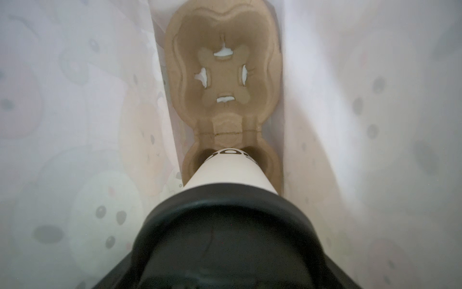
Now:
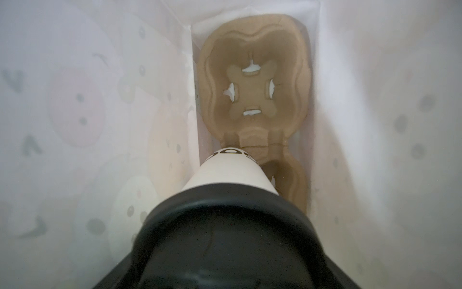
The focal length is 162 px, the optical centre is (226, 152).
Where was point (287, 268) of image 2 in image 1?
on the gripper
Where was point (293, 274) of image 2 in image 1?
on the gripper
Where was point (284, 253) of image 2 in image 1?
on the gripper
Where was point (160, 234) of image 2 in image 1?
on the gripper
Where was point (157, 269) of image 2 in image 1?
on the gripper
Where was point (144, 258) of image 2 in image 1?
on the gripper
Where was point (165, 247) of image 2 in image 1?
on the gripper
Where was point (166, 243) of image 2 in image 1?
on the gripper
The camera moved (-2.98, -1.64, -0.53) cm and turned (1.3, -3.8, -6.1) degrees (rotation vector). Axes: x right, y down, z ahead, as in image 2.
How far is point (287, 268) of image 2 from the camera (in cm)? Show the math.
Same point in image 1: it moves with the camera, so can't triangulate
Depth by eye ≈ 5.6 cm
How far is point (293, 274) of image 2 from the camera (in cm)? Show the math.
Same point in image 1: it moves with the camera, so can't triangulate
Depth by eye ≈ 5.6 cm
